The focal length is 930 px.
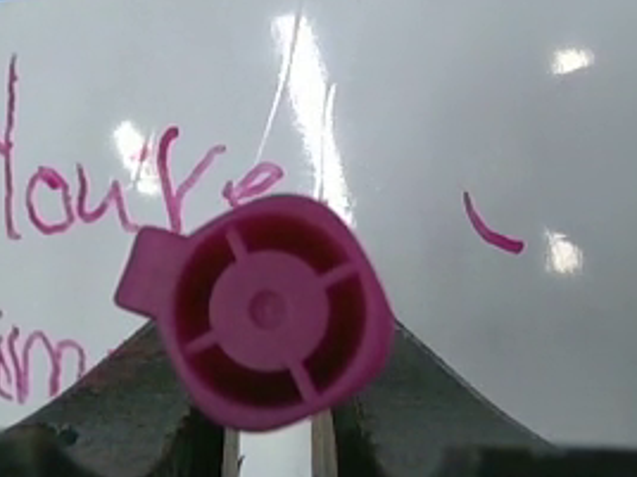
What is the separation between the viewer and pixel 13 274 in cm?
26.3

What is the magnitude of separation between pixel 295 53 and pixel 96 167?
0.067 meters

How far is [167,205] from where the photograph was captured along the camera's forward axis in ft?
0.752

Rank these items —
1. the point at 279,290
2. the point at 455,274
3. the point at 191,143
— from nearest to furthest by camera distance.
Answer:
the point at 279,290 < the point at 455,274 < the point at 191,143

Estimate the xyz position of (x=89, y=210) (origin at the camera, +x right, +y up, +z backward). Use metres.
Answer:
(-0.060, 0.008, -0.243)

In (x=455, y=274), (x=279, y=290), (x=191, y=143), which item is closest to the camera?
(x=279, y=290)

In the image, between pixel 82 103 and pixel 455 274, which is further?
pixel 82 103

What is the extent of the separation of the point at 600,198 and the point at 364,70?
5.4 cm

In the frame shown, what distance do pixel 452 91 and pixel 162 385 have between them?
0.368 ft

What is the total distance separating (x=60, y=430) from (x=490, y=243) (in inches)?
5.01

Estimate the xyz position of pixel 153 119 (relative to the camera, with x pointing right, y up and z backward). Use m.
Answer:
(-0.040, 0.029, -0.225)

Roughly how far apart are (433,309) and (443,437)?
0.118 m

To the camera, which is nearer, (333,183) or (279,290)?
(279,290)

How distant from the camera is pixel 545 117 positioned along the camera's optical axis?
7.06 inches

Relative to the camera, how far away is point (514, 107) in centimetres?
18.2

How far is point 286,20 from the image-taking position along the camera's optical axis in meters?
0.201

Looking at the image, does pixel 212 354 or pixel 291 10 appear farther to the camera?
pixel 291 10

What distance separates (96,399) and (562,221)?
4.63 inches

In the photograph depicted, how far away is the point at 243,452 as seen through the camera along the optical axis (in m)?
0.246

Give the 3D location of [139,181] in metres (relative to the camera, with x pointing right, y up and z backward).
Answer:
(-0.045, 0.014, -0.232)

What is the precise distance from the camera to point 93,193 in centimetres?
24.0

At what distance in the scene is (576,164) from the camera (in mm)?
179

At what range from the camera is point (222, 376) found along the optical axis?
74 mm
